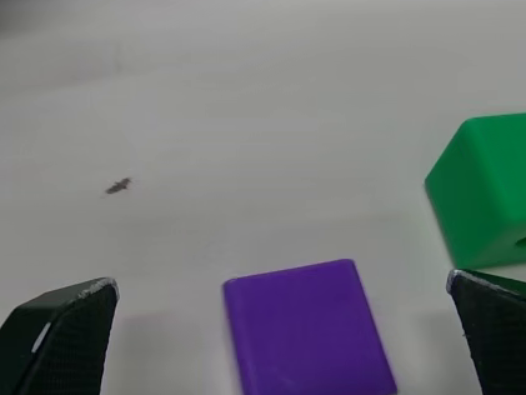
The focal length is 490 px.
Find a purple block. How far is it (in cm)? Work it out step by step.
Location: (309, 345)
Edges: (235, 360), (378, 331)
Apparent span = √((378 − 235)² + (360 − 331)²) = 146 px
Physical span ≈ 3.0 cm
Depth = focal length × physical span ÷ apparent span = 490 × 3.0 ÷ 146 = 10.1 cm
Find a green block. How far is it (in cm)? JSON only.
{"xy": [519, 203], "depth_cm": 11.5}
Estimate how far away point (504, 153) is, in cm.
12.1
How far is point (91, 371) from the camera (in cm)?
8.8
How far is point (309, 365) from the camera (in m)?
0.10
